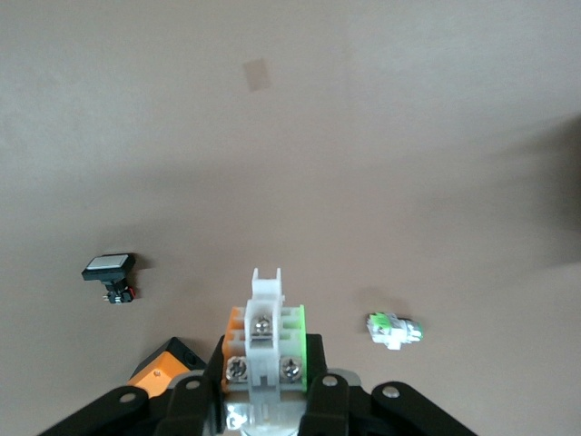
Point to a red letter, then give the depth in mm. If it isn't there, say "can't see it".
can't see it

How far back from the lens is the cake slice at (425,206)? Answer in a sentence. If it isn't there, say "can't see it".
can't see it

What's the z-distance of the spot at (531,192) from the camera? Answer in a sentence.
It's about 414 mm away.

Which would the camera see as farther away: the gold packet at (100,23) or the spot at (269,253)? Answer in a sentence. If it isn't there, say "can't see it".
can't see it

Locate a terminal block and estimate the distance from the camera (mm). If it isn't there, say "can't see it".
(269,318), 122 mm

